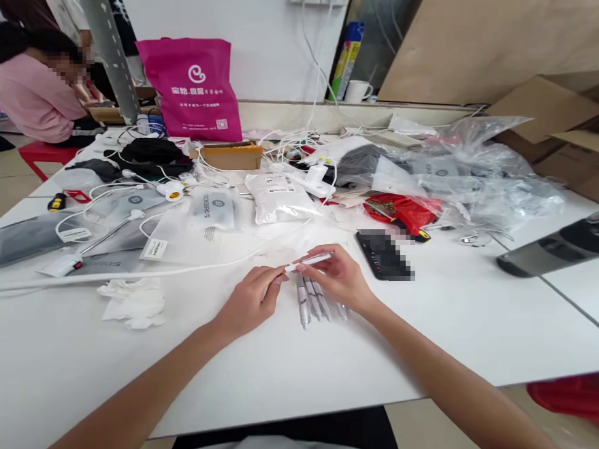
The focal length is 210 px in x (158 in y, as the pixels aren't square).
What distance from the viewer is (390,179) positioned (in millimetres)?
613

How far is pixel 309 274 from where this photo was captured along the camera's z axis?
0.344 meters

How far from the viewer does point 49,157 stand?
1.257 meters

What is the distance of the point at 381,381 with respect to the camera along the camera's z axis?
0.297 metres

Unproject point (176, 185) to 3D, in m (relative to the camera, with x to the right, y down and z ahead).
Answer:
(-0.339, -0.142, 0.560)

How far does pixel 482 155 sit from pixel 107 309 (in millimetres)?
1040

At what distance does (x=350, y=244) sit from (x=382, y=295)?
0.527 ft

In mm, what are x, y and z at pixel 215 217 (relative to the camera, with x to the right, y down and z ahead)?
(-201, -20, 489)

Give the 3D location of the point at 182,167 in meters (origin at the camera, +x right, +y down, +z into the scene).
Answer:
(-0.355, -0.226, 0.624)

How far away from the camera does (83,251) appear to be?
37.0 cm

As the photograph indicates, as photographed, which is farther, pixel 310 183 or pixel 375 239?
pixel 310 183

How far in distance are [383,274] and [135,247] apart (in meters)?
0.527

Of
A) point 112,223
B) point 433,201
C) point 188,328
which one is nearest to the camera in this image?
point 188,328

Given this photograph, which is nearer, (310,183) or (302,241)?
(302,241)

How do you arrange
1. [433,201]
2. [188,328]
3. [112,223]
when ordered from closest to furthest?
[188,328] < [112,223] < [433,201]

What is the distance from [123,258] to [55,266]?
10.2cm

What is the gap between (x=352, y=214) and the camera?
0.607 metres

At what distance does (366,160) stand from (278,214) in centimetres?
33.0

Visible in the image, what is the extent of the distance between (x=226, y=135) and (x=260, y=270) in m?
0.776

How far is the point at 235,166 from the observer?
2.306 feet

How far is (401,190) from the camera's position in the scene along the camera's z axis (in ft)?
2.003

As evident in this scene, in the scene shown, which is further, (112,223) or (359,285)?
(112,223)

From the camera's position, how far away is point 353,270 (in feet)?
1.088
